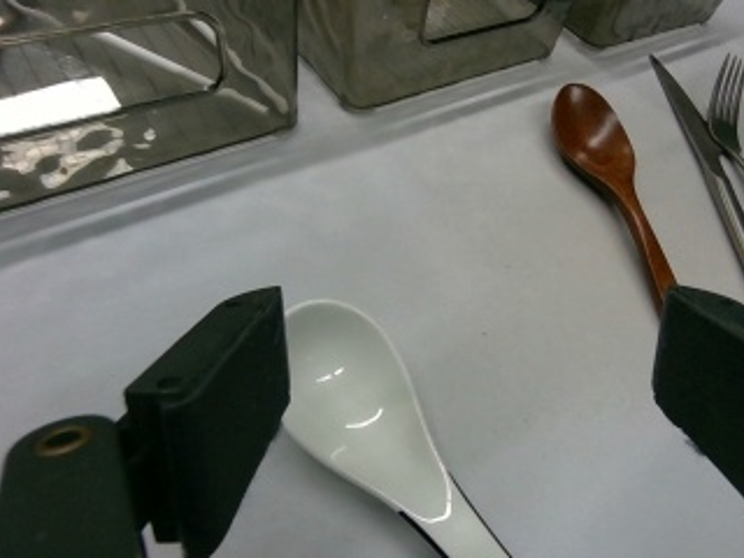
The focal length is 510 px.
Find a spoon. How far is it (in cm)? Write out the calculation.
Location: (354, 424)
Edges: (295, 307), (418, 531)
Apparent size = sqrt((418 - 295)^2 + (531 - 307)^2) = 256 px
True size: about 7.5 cm
Distance from the camera = focal length * true size / apparent size = 510 * 7.5 / 256 = 14.9 cm
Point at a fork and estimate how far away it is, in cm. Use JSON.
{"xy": [728, 87], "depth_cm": 33.8}
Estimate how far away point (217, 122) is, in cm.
20.4
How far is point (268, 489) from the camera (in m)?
0.146
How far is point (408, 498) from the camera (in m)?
0.143
